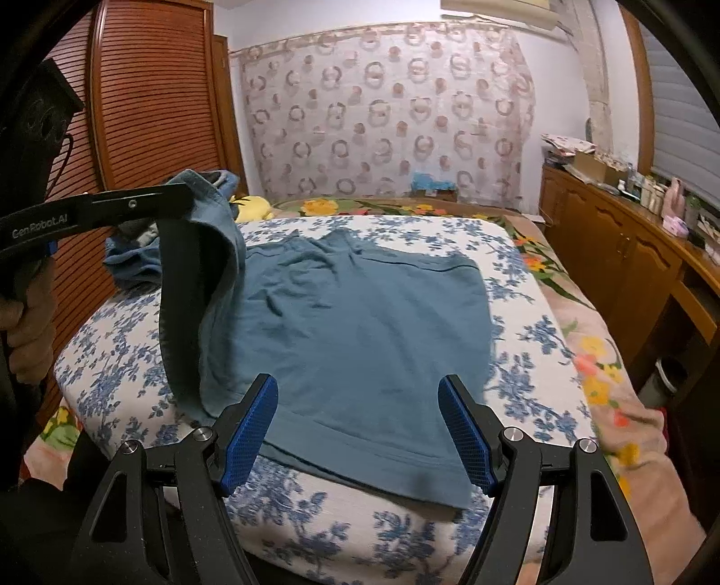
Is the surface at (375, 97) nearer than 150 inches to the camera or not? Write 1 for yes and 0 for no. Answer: 1
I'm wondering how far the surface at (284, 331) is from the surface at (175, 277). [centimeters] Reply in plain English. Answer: As the crow flies, the surface at (175, 277) to the surface at (284, 331) is 12.0 centimeters.
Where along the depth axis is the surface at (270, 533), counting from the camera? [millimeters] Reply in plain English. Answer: The depth of the surface at (270, 533) is 124 millimeters.
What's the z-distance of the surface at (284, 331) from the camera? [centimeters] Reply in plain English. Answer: The z-distance from the camera to the surface at (284, 331) is 26.4 centimeters.
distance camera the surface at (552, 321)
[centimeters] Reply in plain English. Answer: The surface at (552, 321) is at a depth of 25.3 centimeters.
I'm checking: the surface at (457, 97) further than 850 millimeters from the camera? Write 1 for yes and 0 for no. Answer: 1
